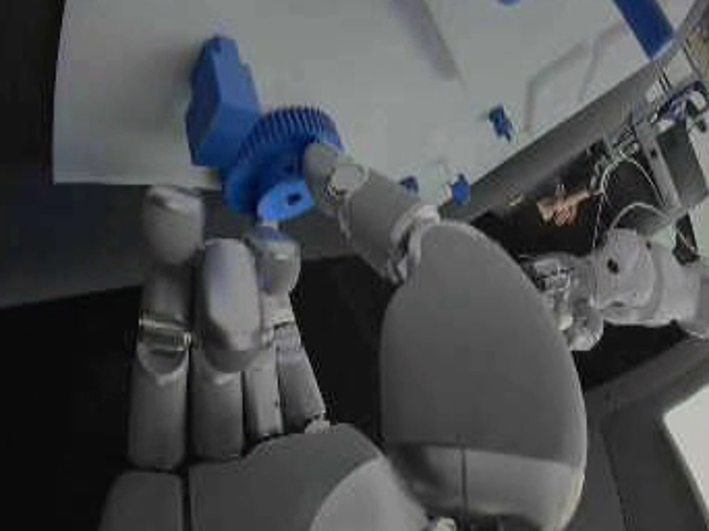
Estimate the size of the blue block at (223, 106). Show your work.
True size: about 3.0 cm
Edges: (217, 166), (231, 41)
Size in the image = sqrt((231 - 217)^2 + (166 - 41)^2) = 126 px
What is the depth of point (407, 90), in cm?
12.4
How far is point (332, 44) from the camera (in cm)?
8.6
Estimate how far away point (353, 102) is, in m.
0.12
